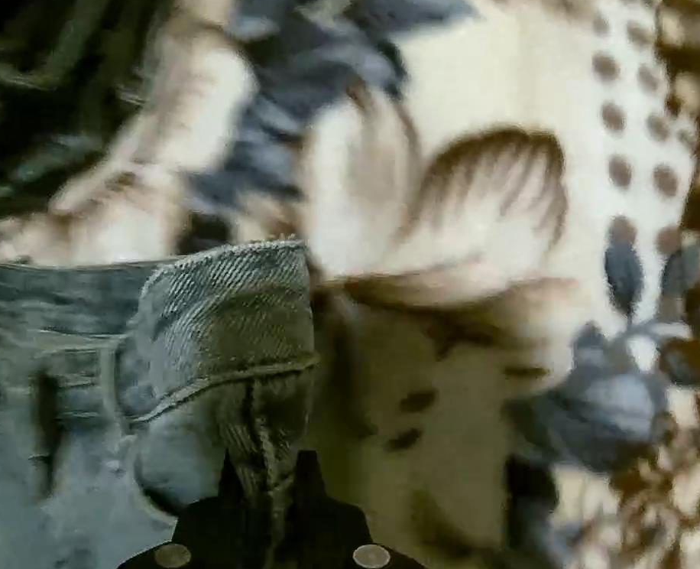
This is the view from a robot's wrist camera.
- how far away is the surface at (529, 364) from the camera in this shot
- 4.9 inches
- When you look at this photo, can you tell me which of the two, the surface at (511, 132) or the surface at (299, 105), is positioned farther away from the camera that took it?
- the surface at (299, 105)
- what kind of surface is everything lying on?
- Floral-patterned fabric
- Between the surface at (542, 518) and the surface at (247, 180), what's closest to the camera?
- the surface at (542, 518)
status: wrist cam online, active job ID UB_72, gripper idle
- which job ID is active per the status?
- UB_72
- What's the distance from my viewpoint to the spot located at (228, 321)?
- 4.8 inches
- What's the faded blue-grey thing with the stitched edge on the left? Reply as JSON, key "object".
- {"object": "denim garment"}
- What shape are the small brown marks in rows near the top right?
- They are round dots.
